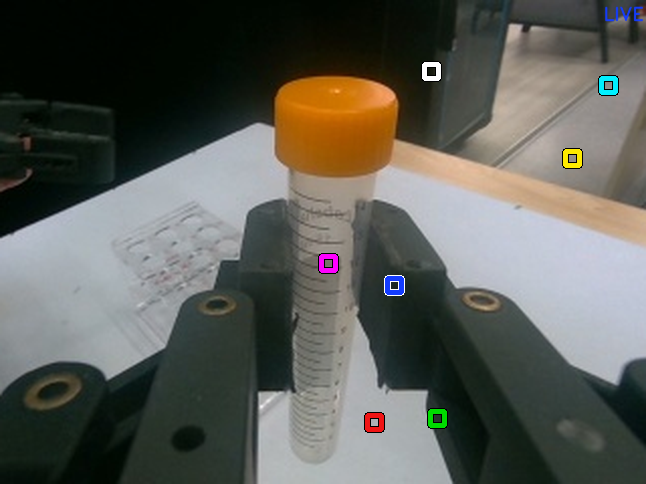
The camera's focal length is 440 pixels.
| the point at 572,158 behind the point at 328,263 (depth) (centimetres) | 191.8 |
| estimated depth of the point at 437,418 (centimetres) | 7.7 |
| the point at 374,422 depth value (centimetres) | 28.3 |
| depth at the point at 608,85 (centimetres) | 269.1 |
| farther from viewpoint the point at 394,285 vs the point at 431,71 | point at 431,71 |
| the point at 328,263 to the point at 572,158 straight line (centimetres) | 223.7 |
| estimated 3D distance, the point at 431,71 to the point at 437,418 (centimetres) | 159.7 |
